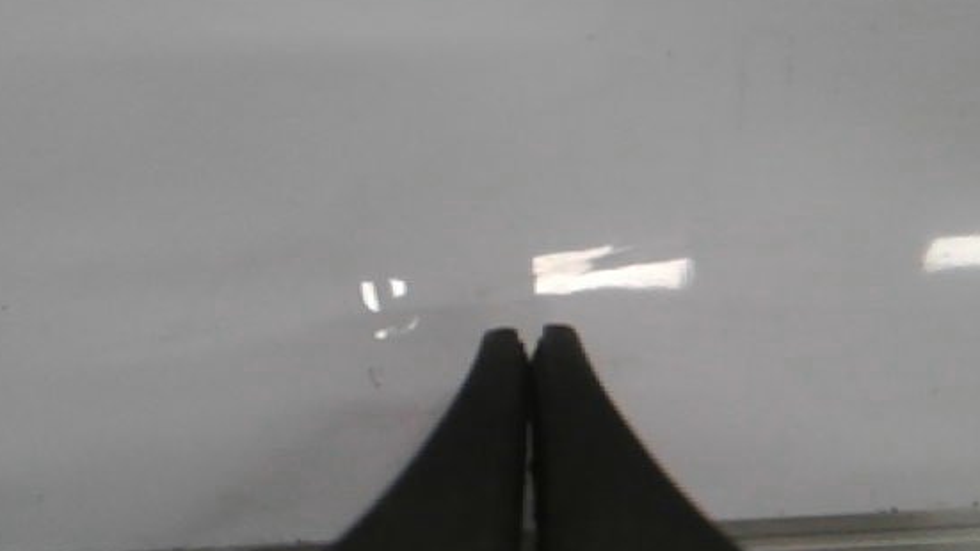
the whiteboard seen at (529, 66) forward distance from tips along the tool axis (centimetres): 4.7
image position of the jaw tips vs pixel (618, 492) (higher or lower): higher
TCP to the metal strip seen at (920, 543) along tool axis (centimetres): 1.6
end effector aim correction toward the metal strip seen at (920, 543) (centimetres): 6.4 right and 4.2 down
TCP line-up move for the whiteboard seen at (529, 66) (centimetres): 0.1 left and 3.2 up
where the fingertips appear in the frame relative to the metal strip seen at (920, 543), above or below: above
